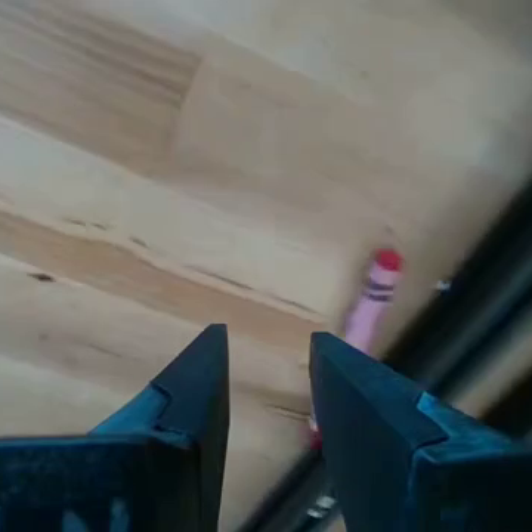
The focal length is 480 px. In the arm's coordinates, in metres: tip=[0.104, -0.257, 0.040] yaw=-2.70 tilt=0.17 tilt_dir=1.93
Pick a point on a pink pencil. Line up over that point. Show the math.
Pink pencil: pixel (373, 302)
Spot straight below the gripper: (274, 245)
Error right in the image ≈ 0.032 m
Error up in the image ≈ -0.016 m
Image right, in the arm's axes = (cos(yaw), sin(yaw)) = (cos(-2.70), sin(-2.70)) = (-0.904, -0.427)
Image up, in the arm's axes = (-sin(yaw), cos(yaw)) = (0.427, -0.904)
Move = error right × image right + error up × image up = 0.032 × (-0.904, -0.427) + (-0.016) × (0.427, -0.904) = (-0.036, 0.001) m
Target = tip + move = (0.104, -0.257) + (-0.036, 0.001) = (0.068, -0.256) m
Distance to move = √((-0.036)² + 0.001²) = 0.036 m
Lined up before the move (within 0.02 m)? 0.036 ≥ 0.02, so no
